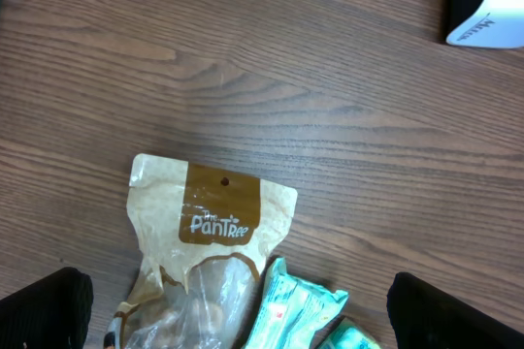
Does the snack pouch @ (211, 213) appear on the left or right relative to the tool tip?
Easy: left.
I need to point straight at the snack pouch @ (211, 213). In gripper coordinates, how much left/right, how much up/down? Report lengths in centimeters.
Move 2.0cm left and 6.6cm down.
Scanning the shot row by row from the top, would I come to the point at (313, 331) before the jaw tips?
No.
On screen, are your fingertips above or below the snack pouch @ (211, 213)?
In the 2D image, the fingertips are below the snack pouch @ (211, 213).
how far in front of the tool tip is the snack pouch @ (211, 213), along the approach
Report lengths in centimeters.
Approximately 14.2cm.
